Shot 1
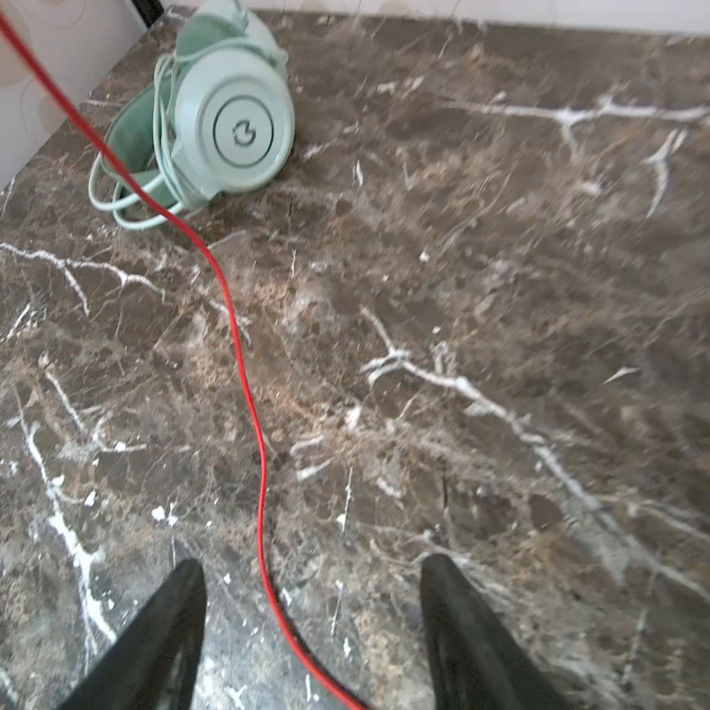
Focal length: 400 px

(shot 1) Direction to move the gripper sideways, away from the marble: left.
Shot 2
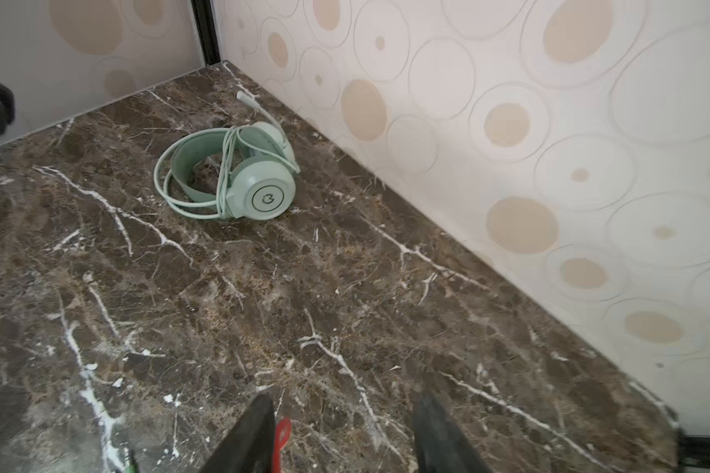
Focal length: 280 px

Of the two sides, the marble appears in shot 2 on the left.
